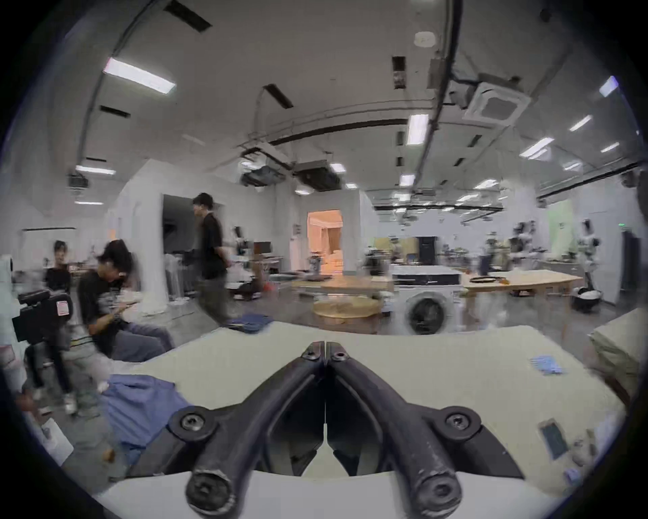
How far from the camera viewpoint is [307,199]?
703.4cm

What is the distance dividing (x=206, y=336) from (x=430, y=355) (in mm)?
1211

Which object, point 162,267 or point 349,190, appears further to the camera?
point 349,190

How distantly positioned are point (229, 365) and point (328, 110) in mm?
6307

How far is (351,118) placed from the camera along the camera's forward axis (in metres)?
4.893

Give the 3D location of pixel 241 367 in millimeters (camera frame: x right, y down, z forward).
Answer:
(-359, 466, 701)

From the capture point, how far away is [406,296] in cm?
146.0

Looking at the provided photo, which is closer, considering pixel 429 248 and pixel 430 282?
pixel 430 282

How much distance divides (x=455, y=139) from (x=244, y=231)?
8483mm

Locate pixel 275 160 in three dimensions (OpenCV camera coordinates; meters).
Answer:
(-1.306, -2.674, 4.620)

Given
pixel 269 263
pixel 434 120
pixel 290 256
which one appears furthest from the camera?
pixel 290 256

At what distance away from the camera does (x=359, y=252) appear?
654.1 centimetres

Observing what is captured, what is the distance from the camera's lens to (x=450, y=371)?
1.952ft

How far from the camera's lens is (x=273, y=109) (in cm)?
445.7

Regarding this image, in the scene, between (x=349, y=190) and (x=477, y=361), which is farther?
(x=349, y=190)

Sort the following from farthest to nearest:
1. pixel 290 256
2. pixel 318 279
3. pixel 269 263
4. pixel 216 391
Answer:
pixel 290 256, pixel 269 263, pixel 318 279, pixel 216 391

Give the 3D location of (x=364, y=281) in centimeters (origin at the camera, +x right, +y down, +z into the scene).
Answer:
(39.3, 21.1, 182.4)

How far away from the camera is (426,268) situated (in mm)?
1663

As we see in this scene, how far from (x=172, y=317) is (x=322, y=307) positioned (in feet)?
8.937

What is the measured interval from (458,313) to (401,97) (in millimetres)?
5609

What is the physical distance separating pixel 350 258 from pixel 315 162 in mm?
3391

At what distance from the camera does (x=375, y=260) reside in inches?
116.16

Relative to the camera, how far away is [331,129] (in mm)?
3712
